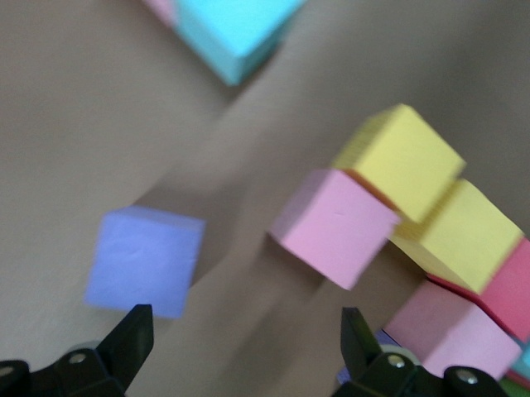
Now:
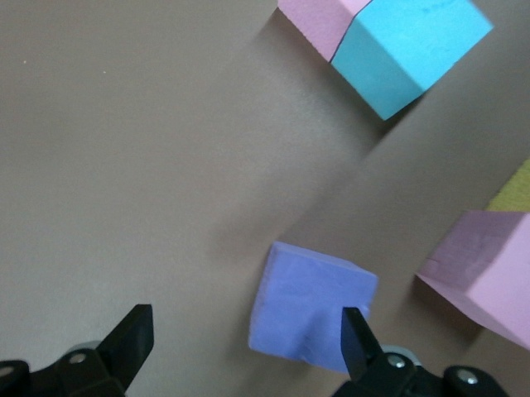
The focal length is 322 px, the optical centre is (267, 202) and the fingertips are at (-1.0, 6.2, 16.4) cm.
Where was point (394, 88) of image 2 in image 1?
[218, 56]
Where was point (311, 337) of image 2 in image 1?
[143, 287]
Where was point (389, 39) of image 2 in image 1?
[205, 7]
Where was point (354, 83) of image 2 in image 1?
[194, 50]
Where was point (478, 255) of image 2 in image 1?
[302, 209]
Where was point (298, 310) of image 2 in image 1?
[129, 266]
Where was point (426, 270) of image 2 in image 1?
[272, 226]
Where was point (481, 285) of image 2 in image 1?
[295, 235]
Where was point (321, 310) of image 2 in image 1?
[151, 264]
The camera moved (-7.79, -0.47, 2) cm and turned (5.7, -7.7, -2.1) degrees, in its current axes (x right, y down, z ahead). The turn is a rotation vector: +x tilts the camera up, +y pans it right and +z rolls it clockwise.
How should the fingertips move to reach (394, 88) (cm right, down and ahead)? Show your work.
Same point in image 1: (218, 56)
Lens distortion: small
Corrected for the turn = (218, 56) rotated by (-5.7, 7.7, 2.1) degrees = (267, 94)
Shift in x = 267 − 394 = -127 px
Pixels from centre = 267 − 267 = 0 px
Depth = (focal length × move right − pixels from centre × move ahead) ÷ shift = (322 × (-7.79) − 0 × 2) ÷ (-127) = (-2508.38 − 0) ÷ (-127) = -2508.38 ÷ (-127) = 19.8 cm
Right of the camera = (x − centre x) × depth ÷ focal length = (394 − 267) × 19.8 ÷ 322 = 7.8 cm
Down from the camera = (y − centre y) × depth ÷ focal length = (88 − 202) × 19.8 ÷ 322 = -7.0 cm
Offset = (right, down, depth) − fingertips = (7.8, -7.0, 19.8) − (-1.0, 6.2, 16.4) = (8.8, -13.2, 3.4) cm
Is that point where the fingertips would close? no
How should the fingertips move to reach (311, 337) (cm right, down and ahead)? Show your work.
Same point in image 1: (143, 287)
Lens distortion: small
Corrected for the turn = (143, 287) rotated by (-5.7, 7.7, 2.1) degrees = (184, 314)
Shift in x = 184 − 311 = -127 px
Pixels from centre = 184 − 267 = -83 px
Depth = (focal length × move right − pixels from centre × move ahead) ÷ shift = (322 × (-7.79) − (-83) × 2) ÷ (-127) = (-2508.38 − (-166)) ÷ (-127) = -2342.38 ÷ (-127) = 18.4 cm
Right of the camera = (x − centre x) × depth ÷ focal length = (311 − 267) × 18.4 ÷ 322 = 2.5 cm
Down from the camera = (y − centre y) × depth ÷ focal length = (337 − 202) × 18.4 ÷ 322 = 7.7 cm
Offset = (right, down, depth) − fingertips = (2.5, 7.7, 18.4) − (-1.0, 6.2, 16.4) = (3.5, 1.5, 2.0) cm
Is that point where the fingertips would close? no
